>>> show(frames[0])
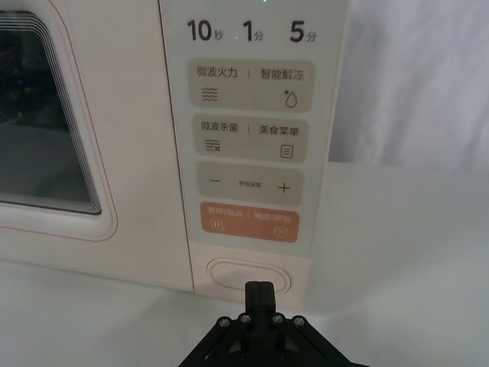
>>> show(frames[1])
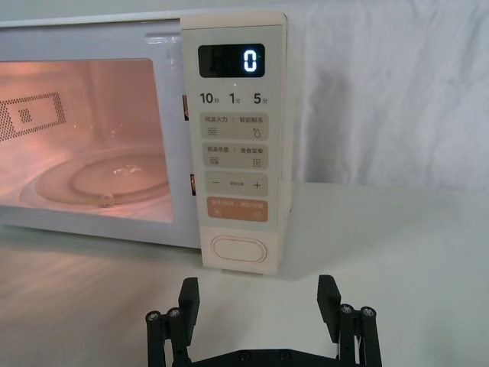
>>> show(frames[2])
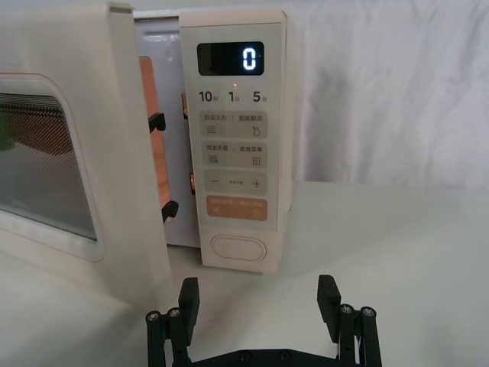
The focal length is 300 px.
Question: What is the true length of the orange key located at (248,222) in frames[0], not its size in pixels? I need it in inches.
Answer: 2.3

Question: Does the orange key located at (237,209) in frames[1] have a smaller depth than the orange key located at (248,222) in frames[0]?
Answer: no

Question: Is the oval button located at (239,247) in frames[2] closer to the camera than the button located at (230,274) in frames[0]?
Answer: no

